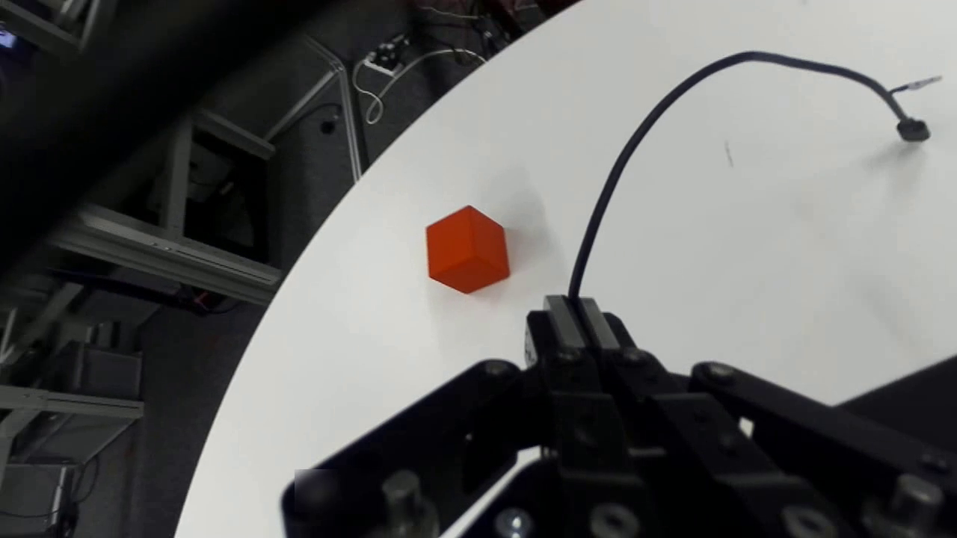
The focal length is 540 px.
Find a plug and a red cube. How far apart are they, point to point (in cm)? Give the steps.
Plug: at (912, 130), depth ≈ 30.8 cm
Red cube: at (467, 250), depth ≈ 44.6 cm
Gap across the image ≈ 26.2 cm
Depth gap = 44.6 - 30.8 = 13.8 cm
Distance = √(gap across the image² + depth gap²) = √(26.2² + 13.8²) = 29.6 cm
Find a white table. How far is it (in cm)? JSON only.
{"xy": [337, 337], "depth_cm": 62.0}
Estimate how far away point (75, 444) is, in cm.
378.6
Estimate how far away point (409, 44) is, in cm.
247.7
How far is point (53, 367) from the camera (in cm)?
372.6
